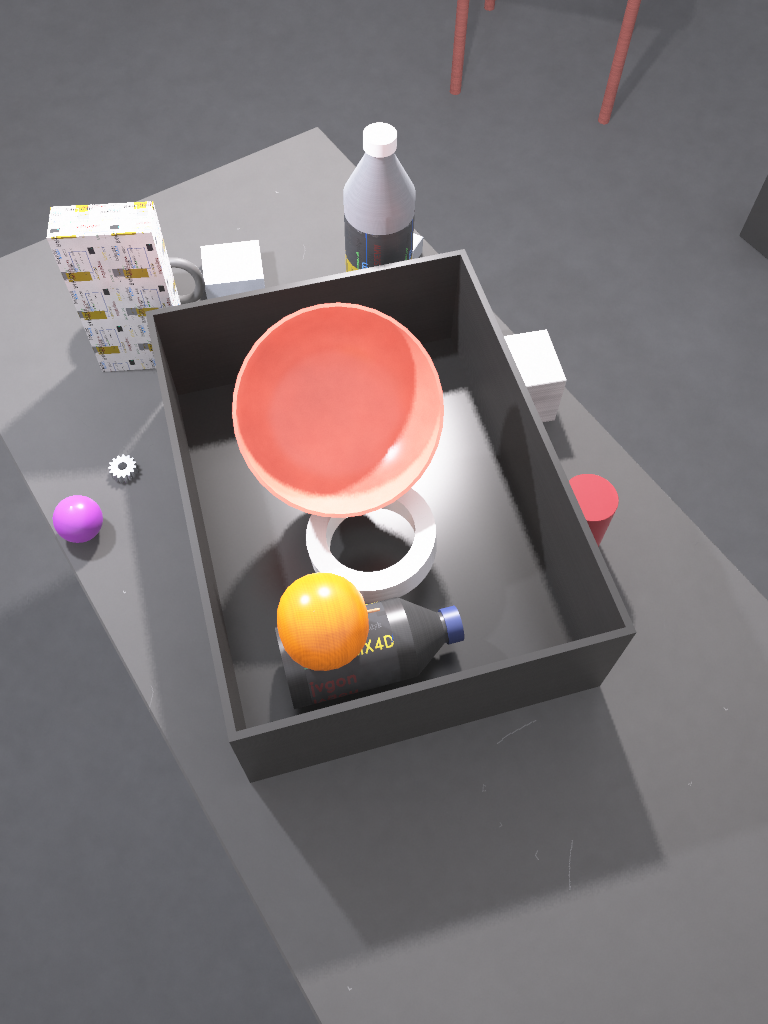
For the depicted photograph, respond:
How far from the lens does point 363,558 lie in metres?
0.80

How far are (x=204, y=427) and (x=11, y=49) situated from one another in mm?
1997

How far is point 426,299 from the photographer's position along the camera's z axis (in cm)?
87.2

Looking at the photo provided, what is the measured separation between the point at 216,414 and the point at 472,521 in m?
0.28

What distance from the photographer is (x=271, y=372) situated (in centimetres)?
74.1

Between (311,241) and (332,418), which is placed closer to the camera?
(332,418)

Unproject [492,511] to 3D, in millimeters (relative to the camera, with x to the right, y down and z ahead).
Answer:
(101, 0, 830)

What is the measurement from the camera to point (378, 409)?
30.47 inches

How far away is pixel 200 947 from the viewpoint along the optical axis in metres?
1.28

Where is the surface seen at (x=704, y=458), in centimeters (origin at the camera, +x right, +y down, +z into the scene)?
(61.7, -10.3, 170.9)

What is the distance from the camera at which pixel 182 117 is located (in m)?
2.19

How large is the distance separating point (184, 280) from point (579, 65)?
5.824 ft

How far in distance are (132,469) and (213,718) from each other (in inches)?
10.05

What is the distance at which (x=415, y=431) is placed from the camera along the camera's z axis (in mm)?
758

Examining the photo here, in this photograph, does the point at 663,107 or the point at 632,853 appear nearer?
the point at 632,853

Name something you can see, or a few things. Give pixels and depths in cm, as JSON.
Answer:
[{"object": "bottle", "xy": [378, 204], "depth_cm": 81.1}, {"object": "ball", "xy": [77, 519], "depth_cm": 77.9}]

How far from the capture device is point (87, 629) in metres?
1.52

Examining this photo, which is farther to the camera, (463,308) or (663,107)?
(663,107)
